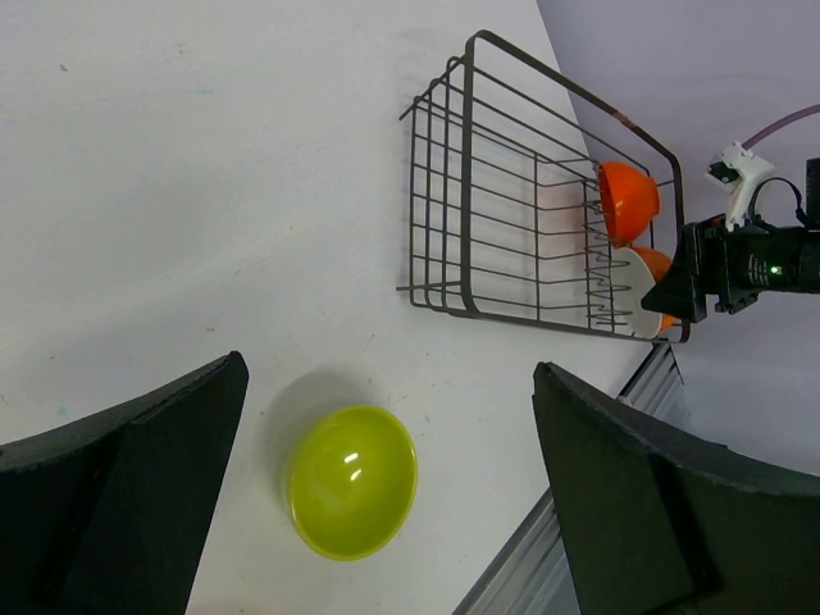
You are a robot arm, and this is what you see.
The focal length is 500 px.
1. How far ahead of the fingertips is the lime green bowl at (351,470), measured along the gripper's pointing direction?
Approx. 7.8 centimetres.
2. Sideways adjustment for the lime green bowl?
4.1 centimetres to the left.
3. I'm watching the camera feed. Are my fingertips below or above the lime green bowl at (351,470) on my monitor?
Above.
